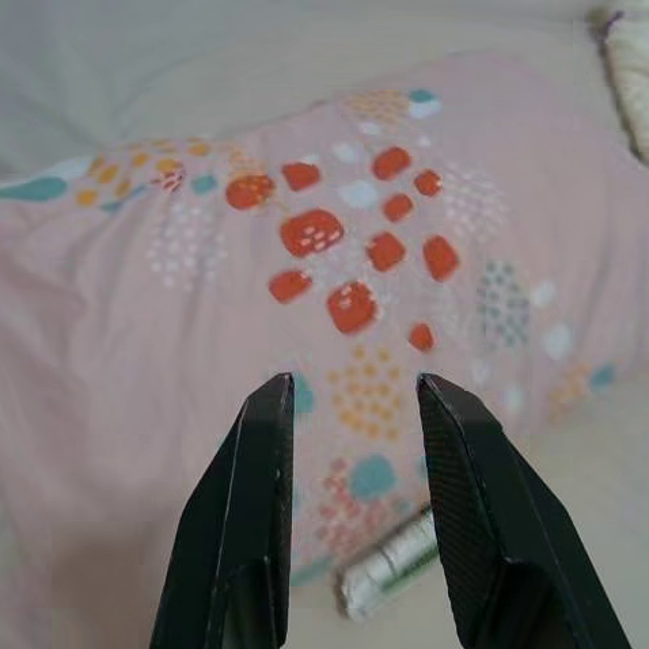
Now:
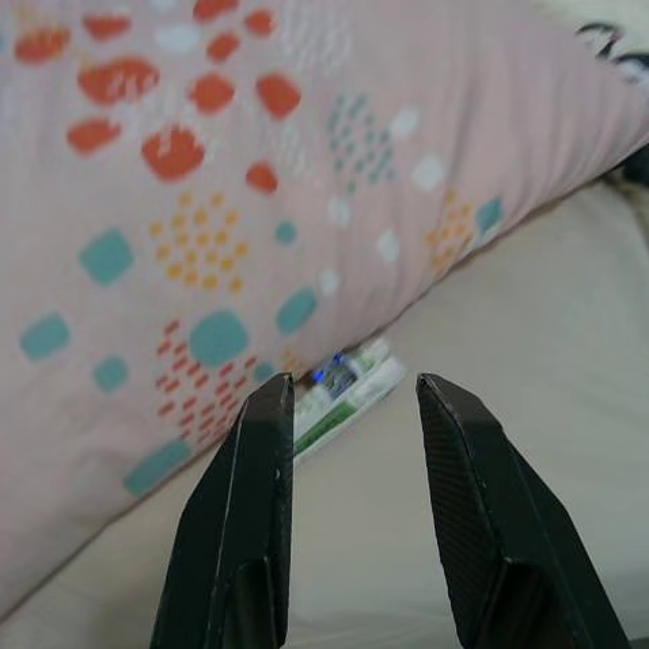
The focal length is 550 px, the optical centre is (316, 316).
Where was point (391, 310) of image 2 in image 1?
hidden
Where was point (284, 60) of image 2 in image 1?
[446, 224]
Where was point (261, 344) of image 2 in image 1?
[404, 487]
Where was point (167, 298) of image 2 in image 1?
[337, 439]
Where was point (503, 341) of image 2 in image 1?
[596, 489]
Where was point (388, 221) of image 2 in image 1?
[519, 381]
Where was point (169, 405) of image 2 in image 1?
[326, 530]
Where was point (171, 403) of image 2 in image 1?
[329, 530]
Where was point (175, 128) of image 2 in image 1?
[354, 285]
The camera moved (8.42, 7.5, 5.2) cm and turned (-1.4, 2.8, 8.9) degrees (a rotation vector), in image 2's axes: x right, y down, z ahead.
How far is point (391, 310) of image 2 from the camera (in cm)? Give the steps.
Same point in image 1: hidden, so can't triangulate
Estimated depth ~ 36.0 cm
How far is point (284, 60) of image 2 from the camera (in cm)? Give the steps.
Same point in image 1: (446, 224)
Lens distortion: small
Corrected for the turn = (446, 224) rotated by (1.4, -2.8, -8.9) degrees = (402, 194)
Parallax in y = 194 - 60 = 134 px
Pixels from centre = 194 - 316 = -122 px
Depth = (focal length * move down - pixels from centre * move ahead) / parallax = (550 * 7.5 - (-122) * 5.2) / 134 = (4125 - (-634.4)) / 134 = 4759.4 / 134 = 35.5 cm
